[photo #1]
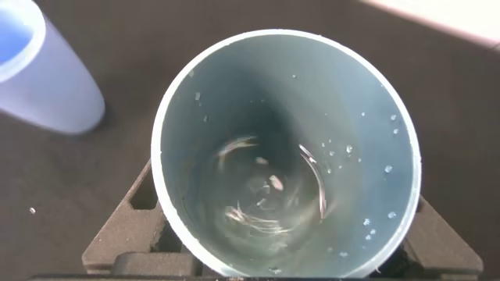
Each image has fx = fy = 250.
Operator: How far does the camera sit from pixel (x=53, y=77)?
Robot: 191 mm, roughly.
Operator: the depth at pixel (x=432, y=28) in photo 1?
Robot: Roughly 307 mm.
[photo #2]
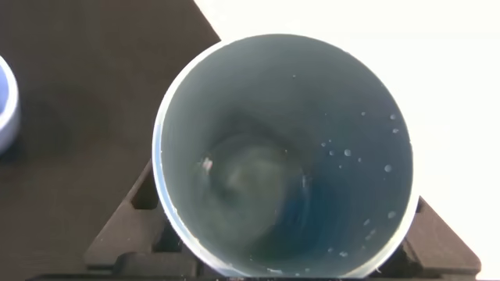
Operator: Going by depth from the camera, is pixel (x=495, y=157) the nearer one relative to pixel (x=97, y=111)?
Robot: No
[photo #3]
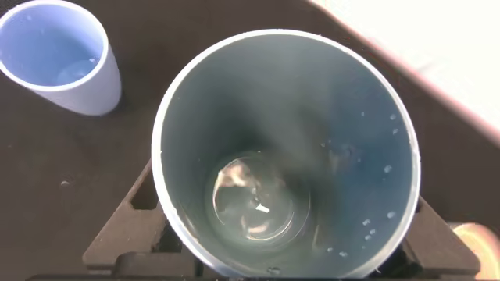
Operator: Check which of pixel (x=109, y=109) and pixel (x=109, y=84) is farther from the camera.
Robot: Pixel (x=109, y=109) sits farther back.
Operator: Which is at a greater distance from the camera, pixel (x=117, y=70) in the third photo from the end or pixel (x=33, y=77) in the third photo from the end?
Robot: pixel (x=117, y=70) in the third photo from the end
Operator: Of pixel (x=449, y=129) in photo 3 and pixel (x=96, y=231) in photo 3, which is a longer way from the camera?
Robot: Pixel (x=449, y=129) in photo 3, I'd say.
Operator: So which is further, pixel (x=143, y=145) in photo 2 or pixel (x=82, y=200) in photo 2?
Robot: Pixel (x=143, y=145) in photo 2.
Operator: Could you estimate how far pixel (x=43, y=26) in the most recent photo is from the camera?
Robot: Maybe 212 mm.
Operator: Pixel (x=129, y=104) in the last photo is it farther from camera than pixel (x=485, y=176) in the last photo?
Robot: No
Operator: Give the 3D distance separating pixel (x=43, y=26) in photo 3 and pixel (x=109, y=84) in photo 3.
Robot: 66 mm or so.
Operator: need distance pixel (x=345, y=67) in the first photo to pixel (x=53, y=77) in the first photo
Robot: approx 207 mm
